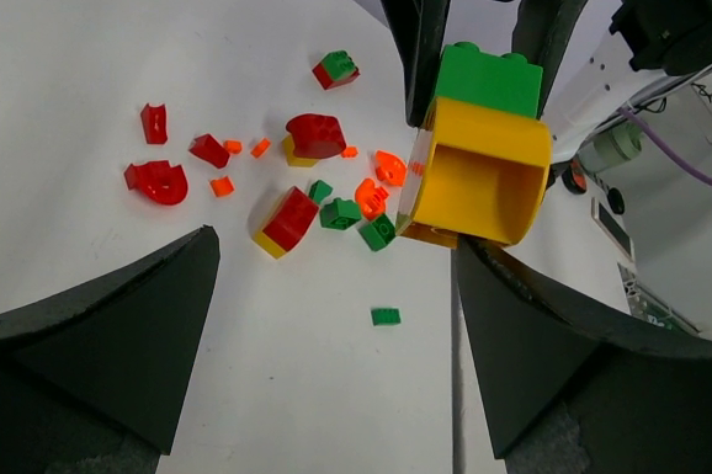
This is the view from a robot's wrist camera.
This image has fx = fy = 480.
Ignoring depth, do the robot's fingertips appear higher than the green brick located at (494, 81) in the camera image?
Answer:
No
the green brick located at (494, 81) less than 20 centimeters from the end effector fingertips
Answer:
Yes
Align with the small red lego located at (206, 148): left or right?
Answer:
Left
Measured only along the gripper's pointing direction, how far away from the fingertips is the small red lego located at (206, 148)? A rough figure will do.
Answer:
22 centimeters
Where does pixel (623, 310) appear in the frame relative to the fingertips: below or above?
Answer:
Below
